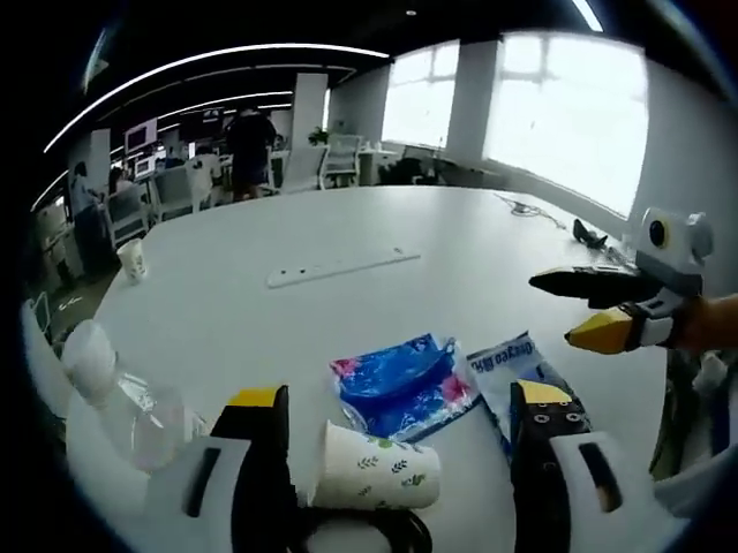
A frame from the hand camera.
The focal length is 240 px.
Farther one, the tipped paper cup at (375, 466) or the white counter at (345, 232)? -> white counter
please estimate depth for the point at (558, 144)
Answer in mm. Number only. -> 1627
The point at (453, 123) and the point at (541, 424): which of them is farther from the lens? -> point at (453, 123)
